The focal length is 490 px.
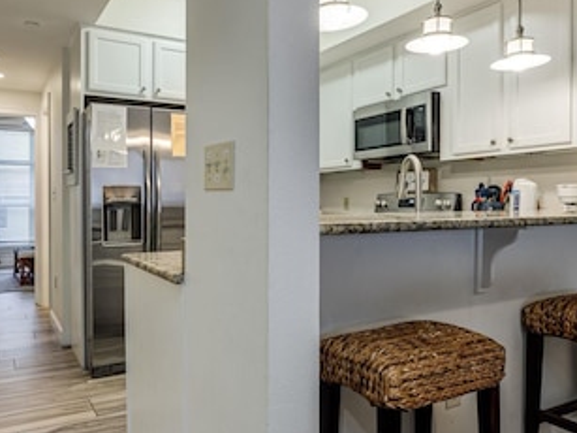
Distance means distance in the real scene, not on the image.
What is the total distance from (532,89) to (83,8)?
2.73 meters

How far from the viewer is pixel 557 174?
3.01m

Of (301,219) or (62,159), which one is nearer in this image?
(301,219)

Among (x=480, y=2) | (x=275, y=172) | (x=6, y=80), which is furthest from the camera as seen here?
(x=6, y=80)

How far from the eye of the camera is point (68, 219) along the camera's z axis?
380 centimetres

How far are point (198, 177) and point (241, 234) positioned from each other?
1.00 ft

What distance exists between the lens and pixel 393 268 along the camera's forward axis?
168cm

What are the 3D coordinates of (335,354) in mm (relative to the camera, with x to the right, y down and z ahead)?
(116, 377, 1365)

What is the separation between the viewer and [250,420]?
1.14m

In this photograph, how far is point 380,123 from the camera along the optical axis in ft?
12.0

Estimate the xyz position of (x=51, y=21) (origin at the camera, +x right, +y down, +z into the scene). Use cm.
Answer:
(-167, -136, 321)

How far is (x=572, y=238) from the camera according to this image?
7.47 feet

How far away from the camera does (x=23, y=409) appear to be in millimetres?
2665

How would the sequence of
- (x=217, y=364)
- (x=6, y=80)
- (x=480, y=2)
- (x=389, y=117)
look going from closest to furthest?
(x=217, y=364), (x=480, y=2), (x=389, y=117), (x=6, y=80)

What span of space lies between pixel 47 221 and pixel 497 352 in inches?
183

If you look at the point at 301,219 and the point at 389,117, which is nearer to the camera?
the point at 301,219

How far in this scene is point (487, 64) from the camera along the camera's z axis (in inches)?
118

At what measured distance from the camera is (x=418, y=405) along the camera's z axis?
1.25m

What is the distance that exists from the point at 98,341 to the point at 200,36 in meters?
2.55

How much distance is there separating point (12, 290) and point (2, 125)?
357 centimetres

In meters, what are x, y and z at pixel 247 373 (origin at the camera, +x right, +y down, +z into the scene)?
(-0.11, 0.37, 1.16)

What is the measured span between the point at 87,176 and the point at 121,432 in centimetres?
164
